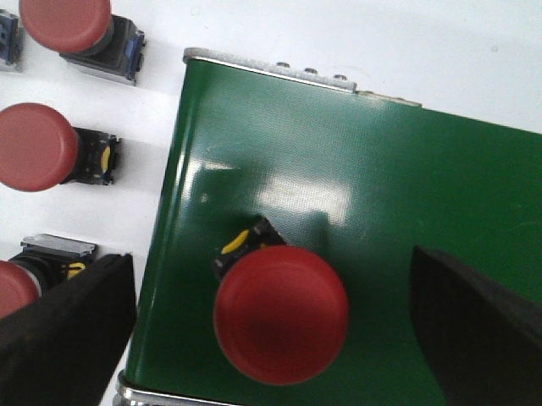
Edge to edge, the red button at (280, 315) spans 39 millimeters.
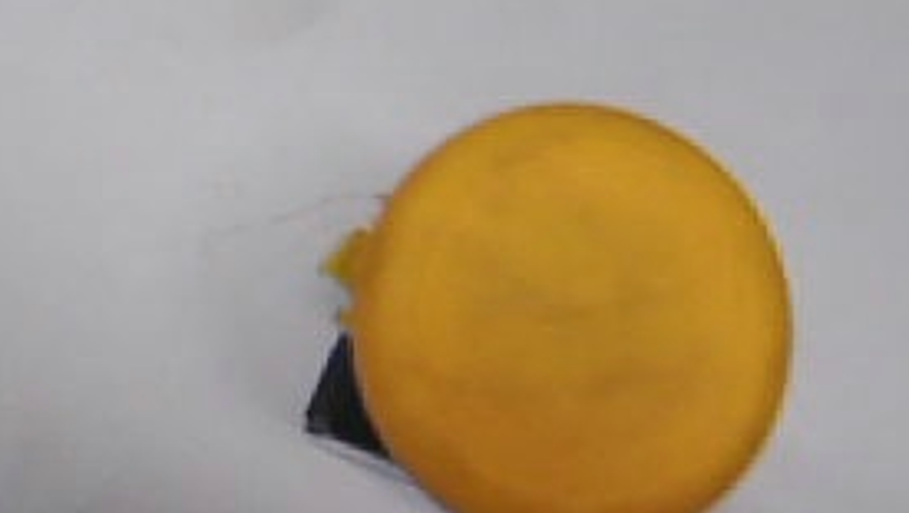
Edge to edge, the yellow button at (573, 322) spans 39 millimeters.
